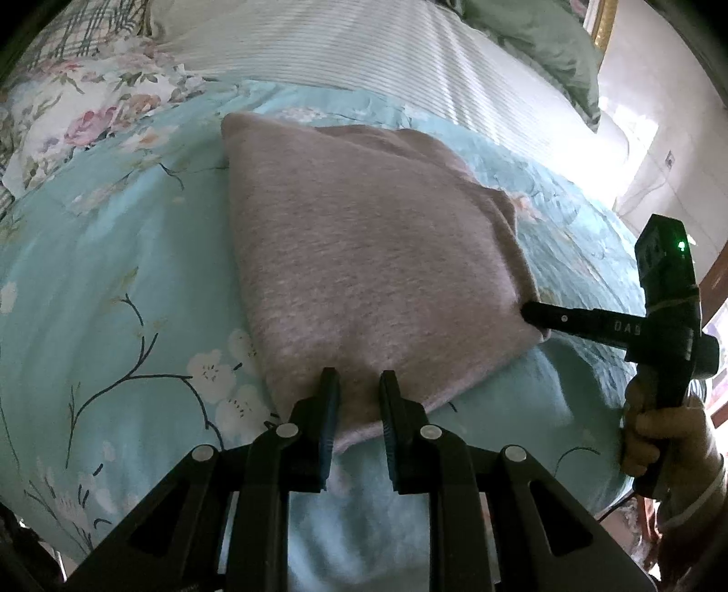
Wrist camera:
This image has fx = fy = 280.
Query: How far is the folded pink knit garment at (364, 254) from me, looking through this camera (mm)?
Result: It's roughly 158 millimetres from the lens.
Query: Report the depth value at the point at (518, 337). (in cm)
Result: Depth: 16.1 centimetres.
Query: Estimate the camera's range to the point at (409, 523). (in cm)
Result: It's about 9.6 centimetres away.
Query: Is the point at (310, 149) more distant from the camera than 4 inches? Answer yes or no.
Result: yes
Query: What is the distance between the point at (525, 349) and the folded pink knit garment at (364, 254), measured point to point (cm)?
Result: I'd say 12.4 centimetres.
